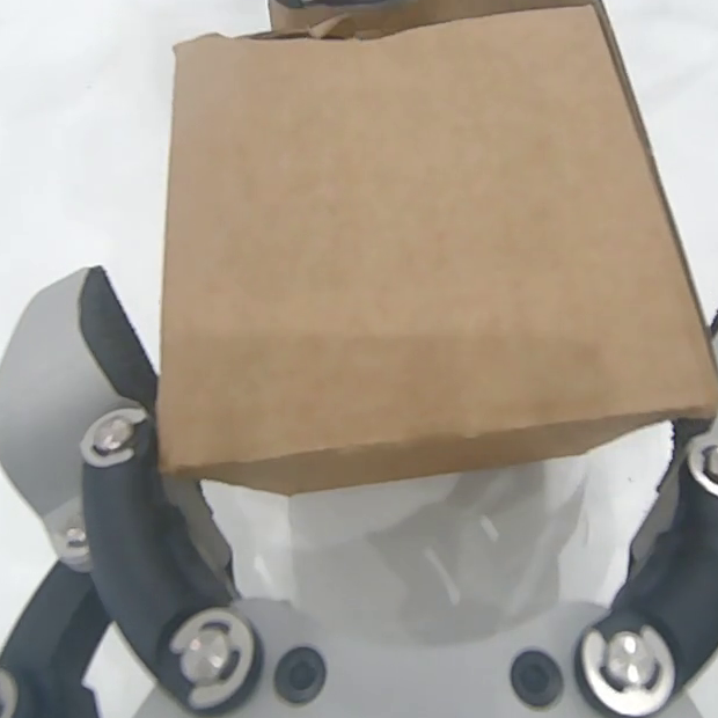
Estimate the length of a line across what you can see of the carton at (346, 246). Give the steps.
Real size ≈ 8.1 cm
Opposite edges: (163, 294), (655, 168)
Apparent size = √((655 - 163)² + (294 - 168)²) = 508 px
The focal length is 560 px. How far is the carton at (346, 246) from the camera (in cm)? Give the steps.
Depth = focal length · real size / apparent size = 560 · 8.1 / 508 = 8.9 cm
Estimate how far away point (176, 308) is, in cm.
8.4
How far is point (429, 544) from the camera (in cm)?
14.1
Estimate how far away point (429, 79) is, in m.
0.097
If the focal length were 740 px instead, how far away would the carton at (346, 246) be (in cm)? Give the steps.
Depth = focal length · real size / apparent size = 740 · 8.1 / 508 = 11.8 cm
